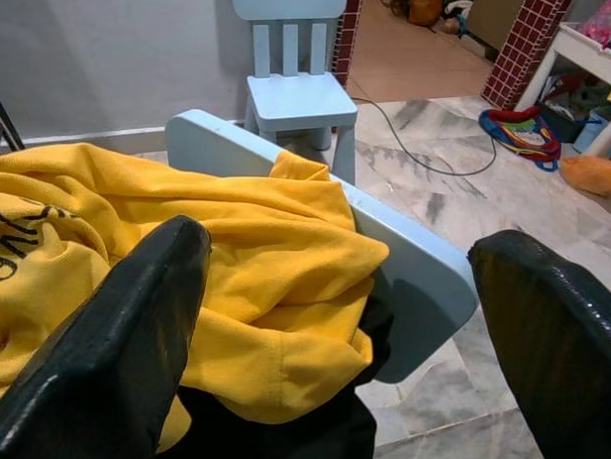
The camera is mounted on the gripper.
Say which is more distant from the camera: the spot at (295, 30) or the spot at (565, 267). the spot at (295, 30)
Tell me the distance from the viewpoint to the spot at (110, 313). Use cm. 6.1 centimetres
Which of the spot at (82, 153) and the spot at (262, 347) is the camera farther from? the spot at (82, 153)
